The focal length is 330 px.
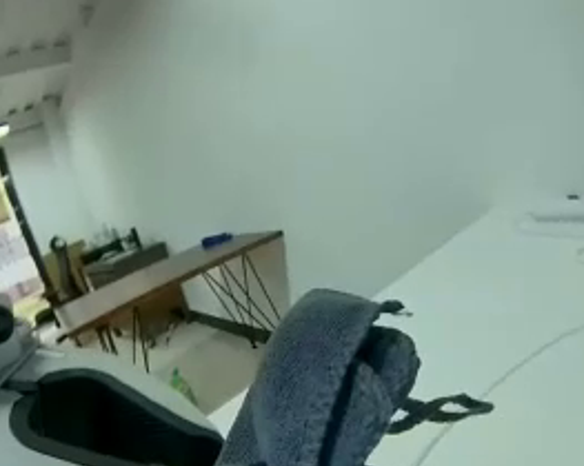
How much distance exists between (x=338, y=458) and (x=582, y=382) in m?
0.285

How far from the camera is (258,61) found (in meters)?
1.304

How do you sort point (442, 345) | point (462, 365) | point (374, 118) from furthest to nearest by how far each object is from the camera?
point (374, 118) > point (442, 345) > point (462, 365)

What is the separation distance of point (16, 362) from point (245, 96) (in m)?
1.442

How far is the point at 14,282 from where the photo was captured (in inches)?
146.39

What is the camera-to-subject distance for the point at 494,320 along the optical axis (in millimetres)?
351

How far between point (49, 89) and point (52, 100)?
0.867ft

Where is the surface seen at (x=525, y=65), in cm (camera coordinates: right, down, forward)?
(54.8, -43.0, 69.4)

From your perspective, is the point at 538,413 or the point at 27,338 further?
the point at 538,413

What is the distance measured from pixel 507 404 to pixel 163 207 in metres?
2.393

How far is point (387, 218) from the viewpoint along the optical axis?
1115mm

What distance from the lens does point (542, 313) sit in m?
0.330

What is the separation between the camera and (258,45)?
1278 millimetres

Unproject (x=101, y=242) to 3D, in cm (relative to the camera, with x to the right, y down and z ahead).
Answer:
(-209.1, 5.0, 344.8)

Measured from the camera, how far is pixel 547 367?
0.247 metres

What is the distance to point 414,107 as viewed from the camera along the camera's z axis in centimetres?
93.9

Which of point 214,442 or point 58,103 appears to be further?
point 58,103

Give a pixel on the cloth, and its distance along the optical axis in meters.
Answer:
[318,391], 0.087 meters
